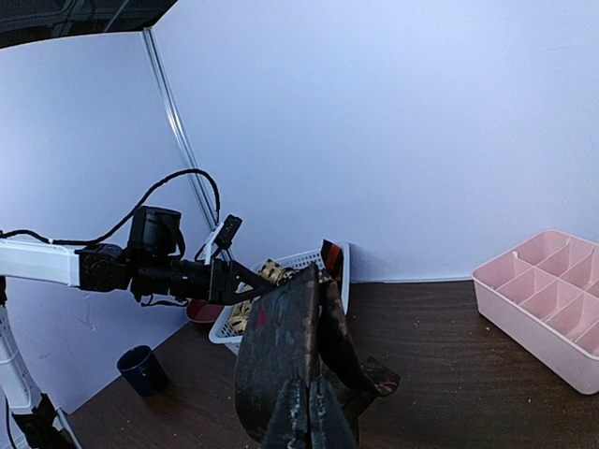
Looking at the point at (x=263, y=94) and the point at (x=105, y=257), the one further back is the point at (x=263, y=94).
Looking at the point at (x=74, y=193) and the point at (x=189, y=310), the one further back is the point at (x=189, y=310).
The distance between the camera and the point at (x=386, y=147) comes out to 652 mm.
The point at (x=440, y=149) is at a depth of 590 mm.
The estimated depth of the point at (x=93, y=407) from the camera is 546 mm.
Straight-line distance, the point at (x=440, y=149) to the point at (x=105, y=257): 619 mm.
